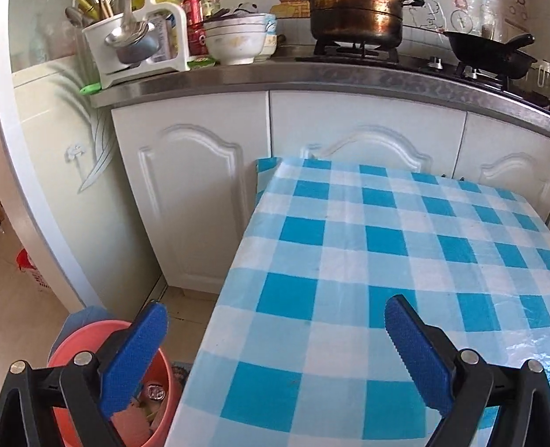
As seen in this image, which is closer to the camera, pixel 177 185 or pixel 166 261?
pixel 177 185

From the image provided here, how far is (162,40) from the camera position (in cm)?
43.5

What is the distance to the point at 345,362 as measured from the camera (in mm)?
210

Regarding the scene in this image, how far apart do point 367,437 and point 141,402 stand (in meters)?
0.39

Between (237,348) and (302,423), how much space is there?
90 millimetres

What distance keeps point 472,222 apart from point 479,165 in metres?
0.21

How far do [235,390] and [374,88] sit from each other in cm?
50.9

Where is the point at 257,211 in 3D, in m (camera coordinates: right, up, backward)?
(-0.026, 0.018, -0.401)

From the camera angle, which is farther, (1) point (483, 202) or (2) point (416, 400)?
(1) point (483, 202)

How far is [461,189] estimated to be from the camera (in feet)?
1.50

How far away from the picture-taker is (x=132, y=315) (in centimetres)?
81.1

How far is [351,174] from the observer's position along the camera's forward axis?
0.49 meters

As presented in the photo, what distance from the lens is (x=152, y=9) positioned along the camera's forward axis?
0.38m

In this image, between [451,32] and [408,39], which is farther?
[408,39]

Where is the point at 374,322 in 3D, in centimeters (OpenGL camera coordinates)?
(9.8, -9.8, -24.2)

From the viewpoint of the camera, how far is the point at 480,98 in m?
0.37

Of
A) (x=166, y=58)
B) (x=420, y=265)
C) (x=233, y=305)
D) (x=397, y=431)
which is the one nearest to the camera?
(x=397, y=431)

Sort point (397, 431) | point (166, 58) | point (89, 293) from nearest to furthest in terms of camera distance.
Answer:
point (397, 431) < point (166, 58) < point (89, 293)

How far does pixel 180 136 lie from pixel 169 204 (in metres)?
0.20

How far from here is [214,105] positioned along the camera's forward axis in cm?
51.0

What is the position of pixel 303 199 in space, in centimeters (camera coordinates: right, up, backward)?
(4.4, 3.8, -42.3)

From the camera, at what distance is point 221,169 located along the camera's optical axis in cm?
59.7

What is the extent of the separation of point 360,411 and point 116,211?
31.61 inches
